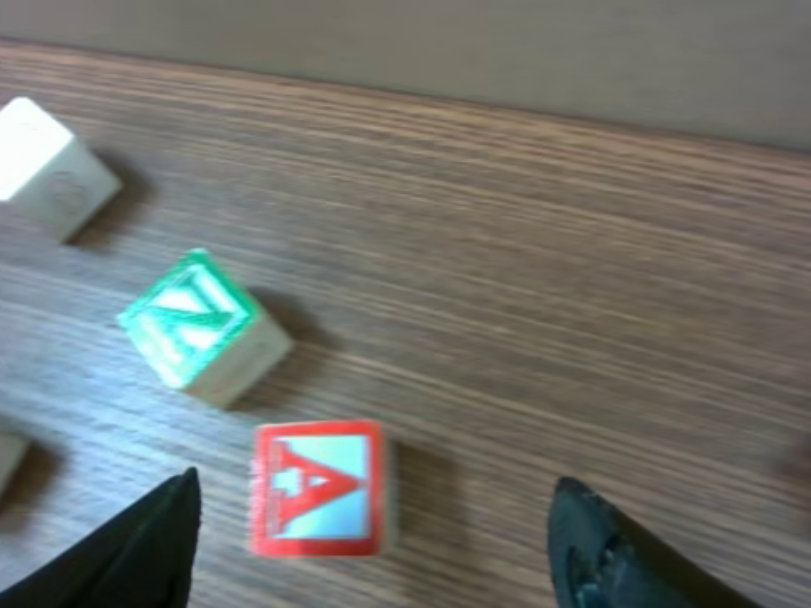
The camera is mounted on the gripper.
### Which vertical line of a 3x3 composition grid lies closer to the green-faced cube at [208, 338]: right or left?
left

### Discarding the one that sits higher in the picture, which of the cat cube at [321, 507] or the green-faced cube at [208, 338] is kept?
the cat cube

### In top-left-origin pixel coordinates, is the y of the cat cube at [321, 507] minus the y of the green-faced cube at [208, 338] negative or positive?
positive

